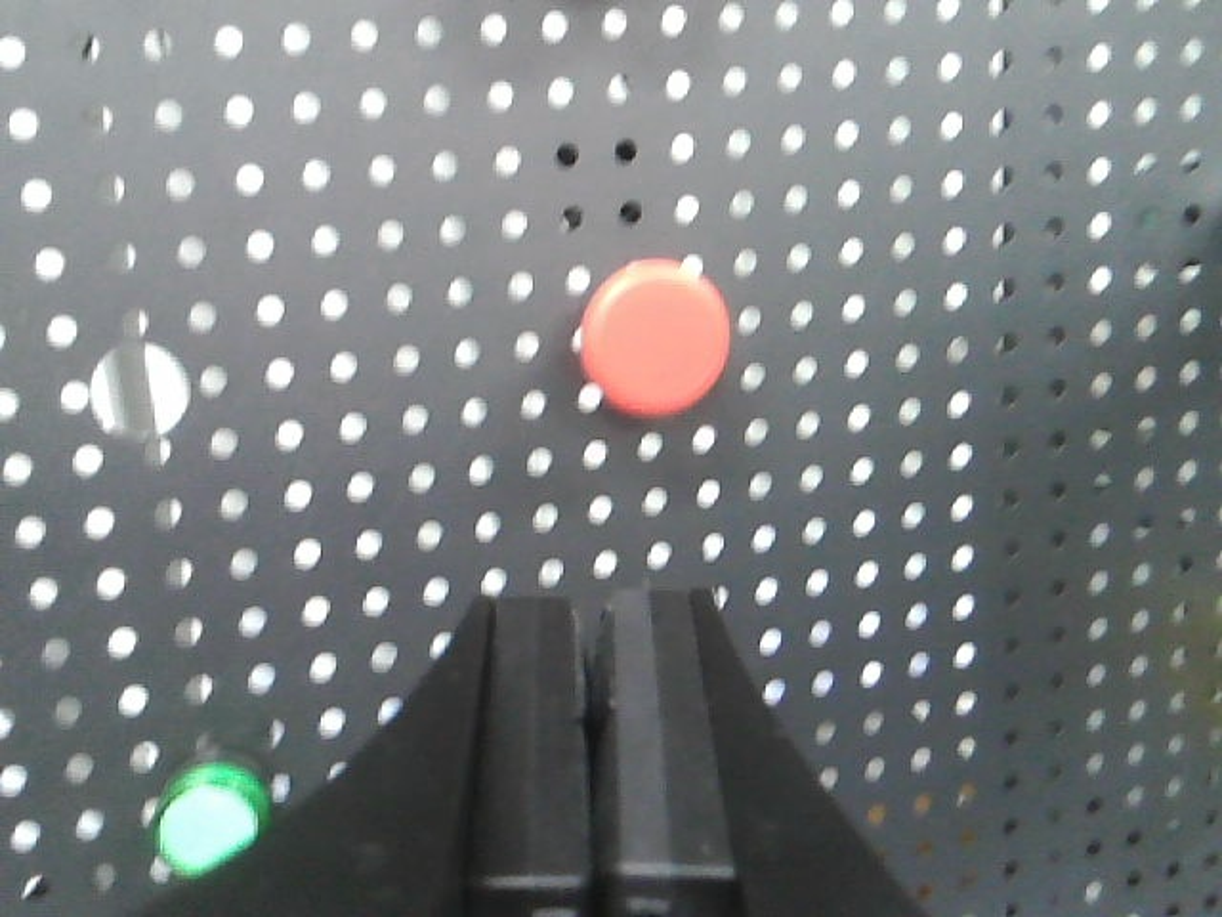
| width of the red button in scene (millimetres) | 40 |
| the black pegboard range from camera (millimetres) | 286 |
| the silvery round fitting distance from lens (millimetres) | 235 |
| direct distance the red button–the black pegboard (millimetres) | 110 |
